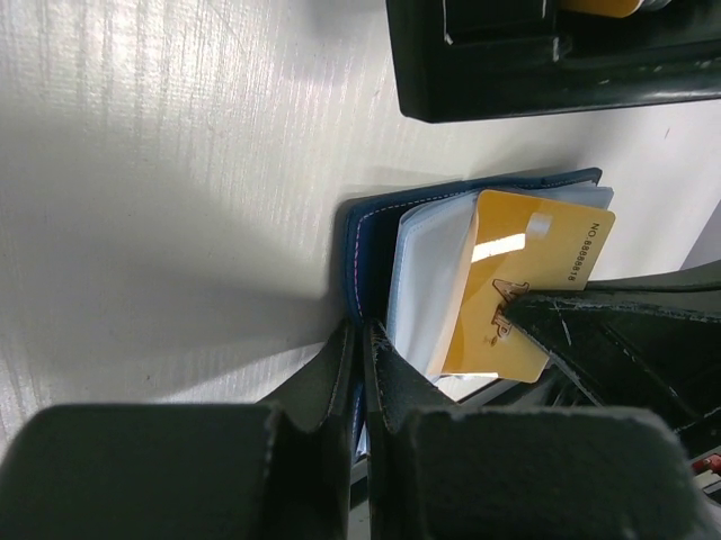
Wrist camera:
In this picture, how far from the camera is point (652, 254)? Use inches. 16.0 in
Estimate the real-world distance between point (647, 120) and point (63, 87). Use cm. 27.3 cm
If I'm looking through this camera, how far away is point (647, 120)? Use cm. 24.5 cm
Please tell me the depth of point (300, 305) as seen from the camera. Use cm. 13.3 cm
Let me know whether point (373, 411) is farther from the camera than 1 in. Yes
